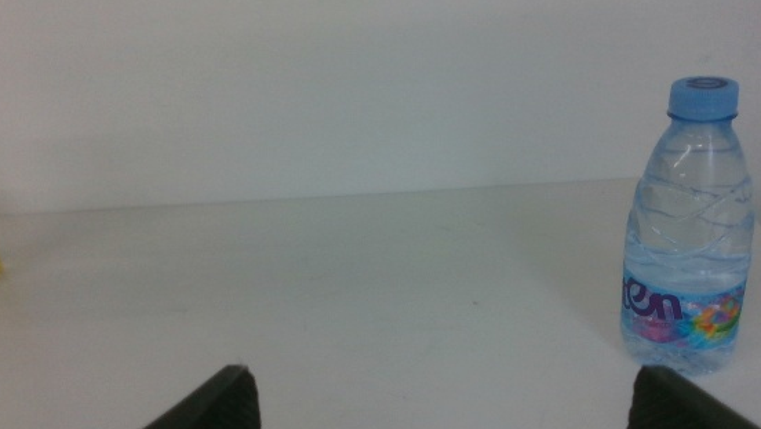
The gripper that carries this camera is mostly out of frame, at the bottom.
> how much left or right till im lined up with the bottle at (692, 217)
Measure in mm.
right by 135 mm
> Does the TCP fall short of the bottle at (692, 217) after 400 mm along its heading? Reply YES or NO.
NO
